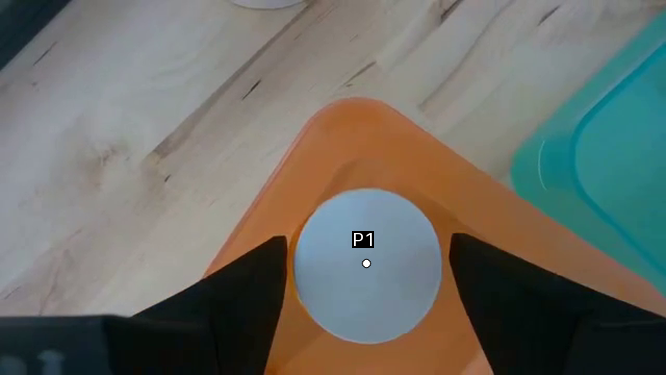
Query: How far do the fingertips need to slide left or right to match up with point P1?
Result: 0.001 meters to the left, approximately.
